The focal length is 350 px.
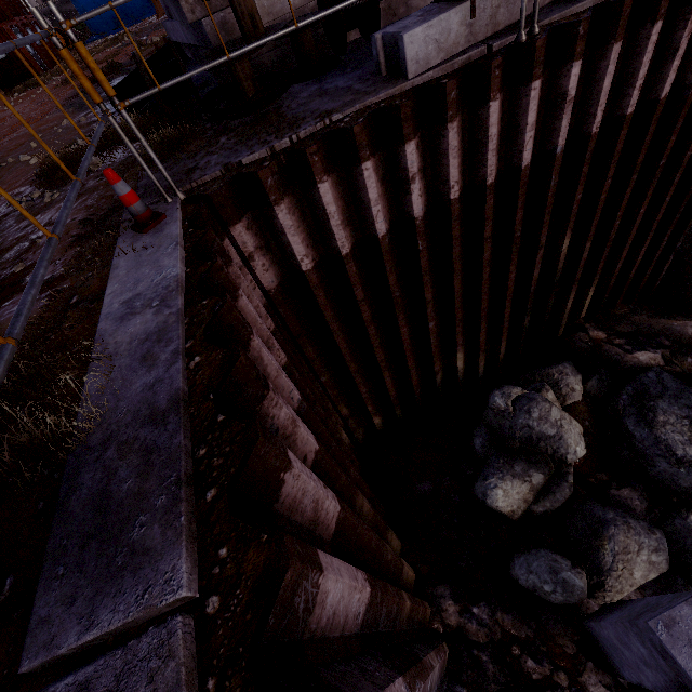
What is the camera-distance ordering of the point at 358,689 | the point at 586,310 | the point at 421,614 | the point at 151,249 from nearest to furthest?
the point at 358,689 → the point at 151,249 → the point at 421,614 → the point at 586,310

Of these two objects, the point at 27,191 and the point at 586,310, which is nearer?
the point at 27,191

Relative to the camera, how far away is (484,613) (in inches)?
206

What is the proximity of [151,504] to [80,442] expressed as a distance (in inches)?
24.7

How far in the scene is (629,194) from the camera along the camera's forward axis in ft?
17.6

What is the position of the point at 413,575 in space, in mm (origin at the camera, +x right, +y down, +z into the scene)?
(1094, 3720, 5602)

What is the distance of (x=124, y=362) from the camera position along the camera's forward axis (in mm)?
2000

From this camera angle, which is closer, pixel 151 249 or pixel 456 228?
pixel 151 249

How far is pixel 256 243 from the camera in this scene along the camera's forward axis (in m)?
3.77

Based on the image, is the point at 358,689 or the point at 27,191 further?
the point at 27,191

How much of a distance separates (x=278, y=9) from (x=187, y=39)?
2089 millimetres

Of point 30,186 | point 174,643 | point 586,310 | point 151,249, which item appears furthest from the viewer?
point 586,310

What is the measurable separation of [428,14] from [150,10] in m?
57.4

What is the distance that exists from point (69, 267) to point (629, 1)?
5958mm

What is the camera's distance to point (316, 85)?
439 centimetres

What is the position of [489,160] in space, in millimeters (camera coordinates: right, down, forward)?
(1681, -2175, 4059)

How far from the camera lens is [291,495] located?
176 cm

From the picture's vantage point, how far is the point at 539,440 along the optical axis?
5762 millimetres

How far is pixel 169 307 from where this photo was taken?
222 centimetres

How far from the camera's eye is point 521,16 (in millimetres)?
3391

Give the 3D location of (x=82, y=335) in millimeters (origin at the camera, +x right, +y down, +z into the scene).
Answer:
(-1734, -68, 2279)

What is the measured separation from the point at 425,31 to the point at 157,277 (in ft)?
11.5

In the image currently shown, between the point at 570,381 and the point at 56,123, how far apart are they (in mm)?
12435
